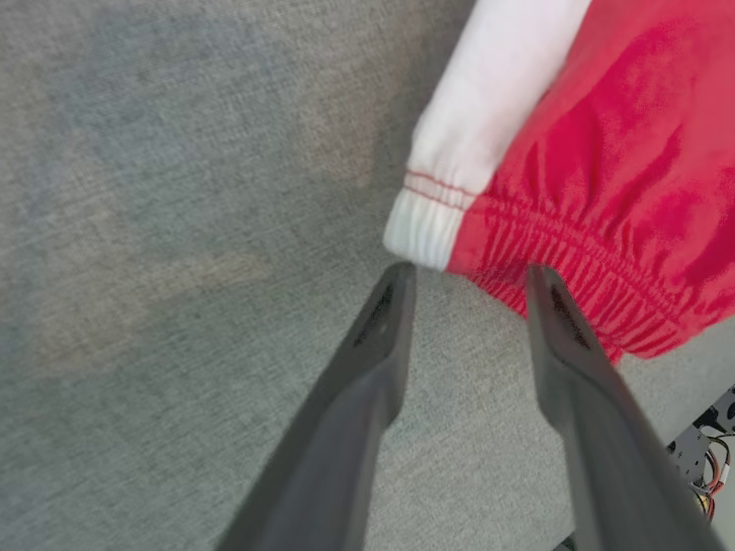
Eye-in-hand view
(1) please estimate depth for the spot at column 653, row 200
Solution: It's 14.1 centimetres away.
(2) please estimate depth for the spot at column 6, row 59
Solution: It's 10.0 centimetres away.
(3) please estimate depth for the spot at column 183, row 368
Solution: It's 12.7 centimetres away.
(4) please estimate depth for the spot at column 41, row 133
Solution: It's 10.5 centimetres away.
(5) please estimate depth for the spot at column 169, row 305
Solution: It's 12.2 centimetres away.
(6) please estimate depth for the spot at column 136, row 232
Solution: It's 11.5 centimetres away.
